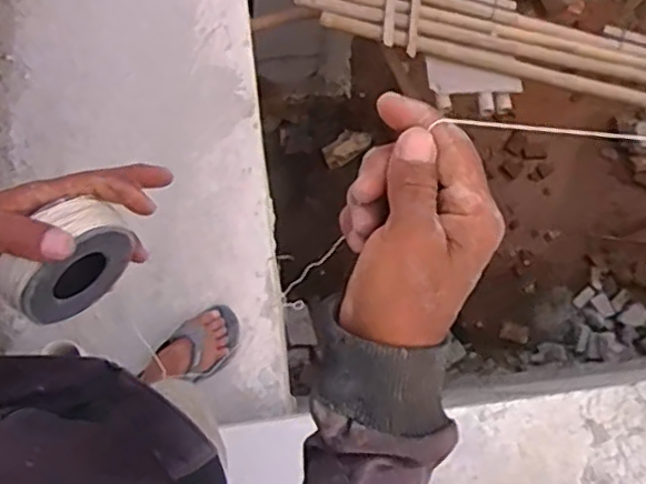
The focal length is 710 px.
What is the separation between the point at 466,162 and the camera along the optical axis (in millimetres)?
345

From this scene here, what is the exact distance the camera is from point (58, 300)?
0.471m

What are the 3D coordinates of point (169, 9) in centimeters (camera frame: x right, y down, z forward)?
(-34.2, -52.0, 156.0)

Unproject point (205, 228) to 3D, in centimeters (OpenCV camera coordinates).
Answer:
(-24.6, -2.9, 146.4)

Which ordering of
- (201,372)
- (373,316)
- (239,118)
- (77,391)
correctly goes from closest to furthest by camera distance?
1. (373,316)
2. (77,391)
3. (201,372)
4. (239,118)

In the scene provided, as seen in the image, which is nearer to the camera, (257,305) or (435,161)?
(435,161)

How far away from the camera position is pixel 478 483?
4.454ft

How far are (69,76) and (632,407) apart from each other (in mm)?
1346

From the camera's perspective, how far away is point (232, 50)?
5.069 ft

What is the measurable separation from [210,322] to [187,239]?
191mm

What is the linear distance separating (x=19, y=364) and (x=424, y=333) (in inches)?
15.59

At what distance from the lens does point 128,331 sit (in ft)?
4.477

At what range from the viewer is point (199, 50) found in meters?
1.538

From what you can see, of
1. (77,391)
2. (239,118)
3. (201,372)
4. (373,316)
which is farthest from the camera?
(239,118)

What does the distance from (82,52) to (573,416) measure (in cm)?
127.1

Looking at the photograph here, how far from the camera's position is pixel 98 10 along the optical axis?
61.08 inches

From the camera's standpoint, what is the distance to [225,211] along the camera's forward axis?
1.474 m

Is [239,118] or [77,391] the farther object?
[239,118]

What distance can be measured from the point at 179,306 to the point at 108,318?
14.6cm

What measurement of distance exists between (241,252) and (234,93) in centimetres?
35.2

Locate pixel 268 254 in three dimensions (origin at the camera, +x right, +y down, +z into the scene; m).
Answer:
(-0.113, 0.027, 1.458)

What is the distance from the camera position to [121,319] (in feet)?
4.606
